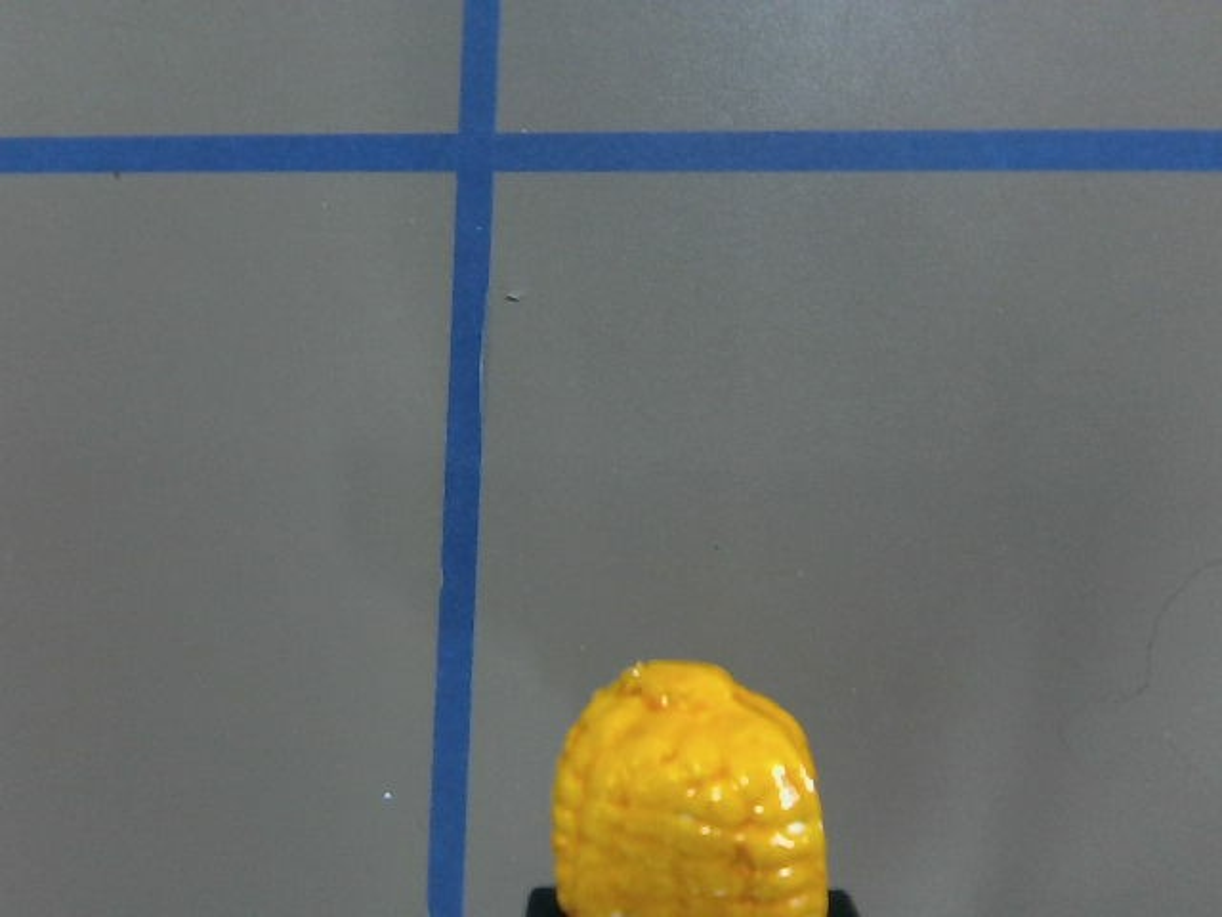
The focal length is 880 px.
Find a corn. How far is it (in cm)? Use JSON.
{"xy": [684, 801], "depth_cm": 13.6}
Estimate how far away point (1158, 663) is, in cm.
22.0
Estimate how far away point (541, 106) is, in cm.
23.3
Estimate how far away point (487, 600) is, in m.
0.24
